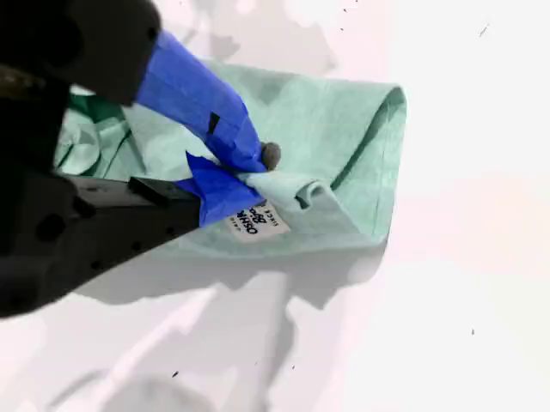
1. Find the distance between point <500, 63> and point <107, 329>. Measure in cm. Format: JSON
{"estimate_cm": 19.8}
2. What's the depth to point <107, 329>? Measure in cm. Format: JSON
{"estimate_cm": 16.2}
3. Estimate depth: point <91, 334>. Measure in cm. Format: JSON
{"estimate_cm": 16.3}
4. Depth to point <500, 338>, please. Measure in cm. Format: JSON
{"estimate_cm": 11.9}
5. Is point <347, 289> less than 5.7 cm out from the lens? Format: JSON
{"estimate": false}
6. What's the camera depth reading for point <446, 302>? Measure in cm. Format: JSON
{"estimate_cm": 12.6}
7. depth of point <208, 291>
Measure in cm. Format: JSON
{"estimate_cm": 15.2}
